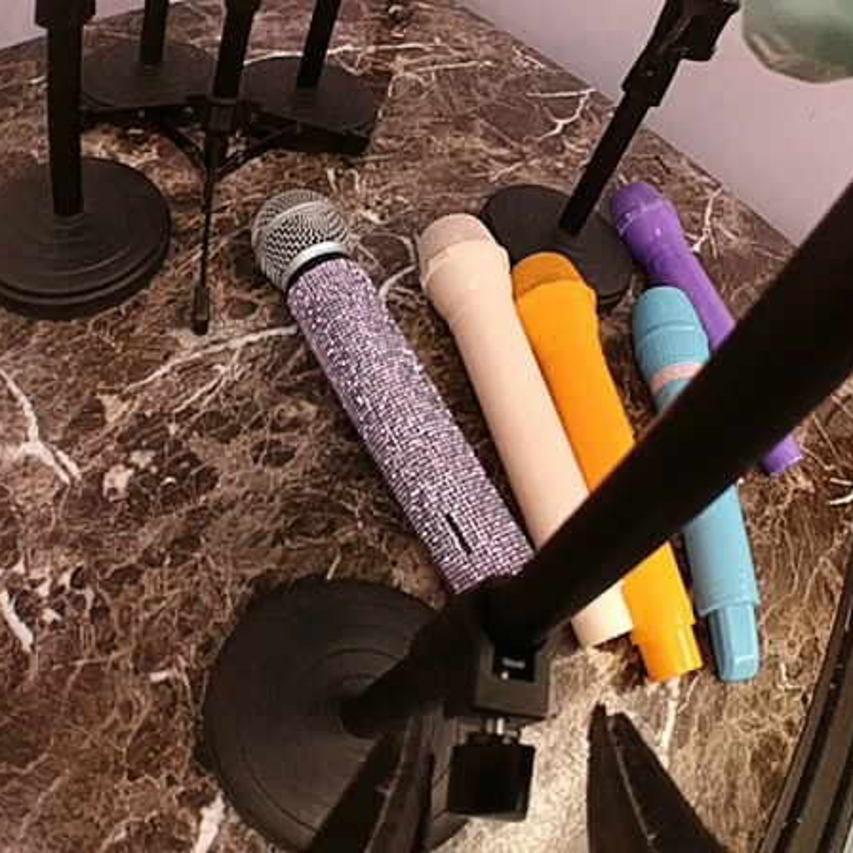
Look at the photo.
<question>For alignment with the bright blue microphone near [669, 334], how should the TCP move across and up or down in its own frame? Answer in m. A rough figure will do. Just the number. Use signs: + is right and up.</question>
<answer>0.10, -0.03</answer>
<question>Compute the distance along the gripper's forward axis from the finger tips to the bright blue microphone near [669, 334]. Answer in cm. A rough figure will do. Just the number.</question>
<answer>29</answer>
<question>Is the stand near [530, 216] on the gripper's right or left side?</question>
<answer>right</answer>
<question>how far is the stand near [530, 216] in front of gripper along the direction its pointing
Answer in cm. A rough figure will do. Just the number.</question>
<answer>37</answer>
